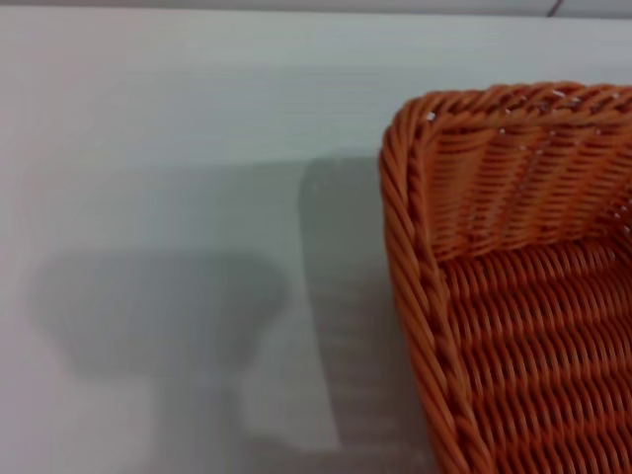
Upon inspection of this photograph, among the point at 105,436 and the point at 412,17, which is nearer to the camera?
the point at 105,436

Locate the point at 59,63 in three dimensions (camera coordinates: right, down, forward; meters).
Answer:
(-0.127, -0.090, 0.310)

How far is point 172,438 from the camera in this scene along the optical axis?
0.807 feet

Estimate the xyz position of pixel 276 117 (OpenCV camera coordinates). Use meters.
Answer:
(-0.018, -0.067, 0.326)

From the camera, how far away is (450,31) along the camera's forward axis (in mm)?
381

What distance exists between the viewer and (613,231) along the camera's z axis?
0.320 m

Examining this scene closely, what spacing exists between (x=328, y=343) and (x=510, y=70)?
218 mm

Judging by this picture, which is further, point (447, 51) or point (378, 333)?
point (447, 51)

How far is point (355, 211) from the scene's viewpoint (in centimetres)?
31.3

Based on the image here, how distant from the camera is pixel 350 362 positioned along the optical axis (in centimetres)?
27.7

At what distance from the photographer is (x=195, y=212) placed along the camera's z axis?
291 mm

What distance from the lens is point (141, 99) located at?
1.023 feet

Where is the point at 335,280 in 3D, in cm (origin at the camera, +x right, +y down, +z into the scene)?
(1.3, 2.0, 29.2)

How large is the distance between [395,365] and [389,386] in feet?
0.034

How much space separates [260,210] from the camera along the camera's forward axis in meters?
0.300

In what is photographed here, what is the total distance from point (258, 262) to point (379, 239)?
0.212 ft

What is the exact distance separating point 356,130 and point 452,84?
0.244ft

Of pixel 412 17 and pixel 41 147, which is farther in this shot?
pixel 412 17

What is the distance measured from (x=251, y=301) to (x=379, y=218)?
3.26 inches

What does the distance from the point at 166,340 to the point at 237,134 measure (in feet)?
0.379

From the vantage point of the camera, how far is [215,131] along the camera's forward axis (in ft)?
1.028
